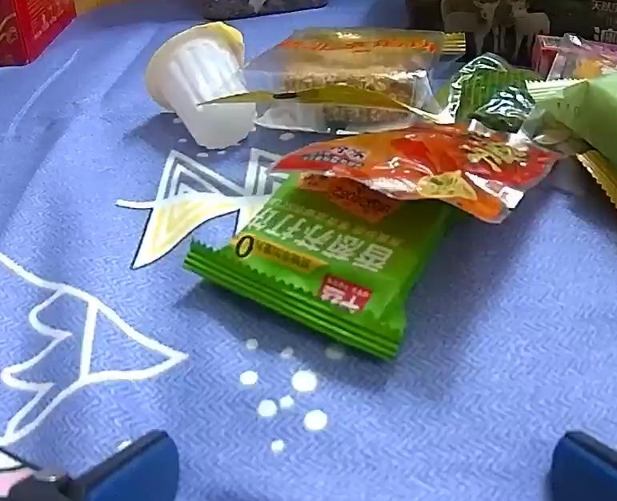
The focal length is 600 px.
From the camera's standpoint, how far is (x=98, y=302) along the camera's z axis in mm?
188

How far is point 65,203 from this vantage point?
226mm

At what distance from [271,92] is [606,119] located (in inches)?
5.05

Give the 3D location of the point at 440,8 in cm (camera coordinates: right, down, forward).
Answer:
(6.7, -13.0, 29.4)

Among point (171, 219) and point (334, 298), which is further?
point (171, 219)

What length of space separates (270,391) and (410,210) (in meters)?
0.072

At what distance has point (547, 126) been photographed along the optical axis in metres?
0.224

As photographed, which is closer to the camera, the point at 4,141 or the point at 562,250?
the point at 562,250

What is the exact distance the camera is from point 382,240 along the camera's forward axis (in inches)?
6.99

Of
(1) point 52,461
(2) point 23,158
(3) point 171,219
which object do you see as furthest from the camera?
(2) point 23,158

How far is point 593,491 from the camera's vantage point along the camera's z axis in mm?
108

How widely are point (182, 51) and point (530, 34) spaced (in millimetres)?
180

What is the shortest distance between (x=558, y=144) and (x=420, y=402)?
0.416ft

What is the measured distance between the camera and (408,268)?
171 mm

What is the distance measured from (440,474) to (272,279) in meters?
0.072

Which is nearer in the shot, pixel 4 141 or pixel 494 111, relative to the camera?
pixel 494 111

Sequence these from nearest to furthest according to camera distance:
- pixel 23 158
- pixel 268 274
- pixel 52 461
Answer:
1. pixel 52 461
2. pixel 268 274
3. pixel 23 158

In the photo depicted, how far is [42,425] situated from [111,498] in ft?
0.213

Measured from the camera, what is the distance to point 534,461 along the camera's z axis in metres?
0.138

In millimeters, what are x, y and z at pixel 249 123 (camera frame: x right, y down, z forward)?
(-25, -53, 246)

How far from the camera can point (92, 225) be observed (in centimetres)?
21.8

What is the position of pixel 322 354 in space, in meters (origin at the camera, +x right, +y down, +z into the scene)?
(0.004, 0.030, 0.169)

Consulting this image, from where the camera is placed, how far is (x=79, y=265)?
20.1cm
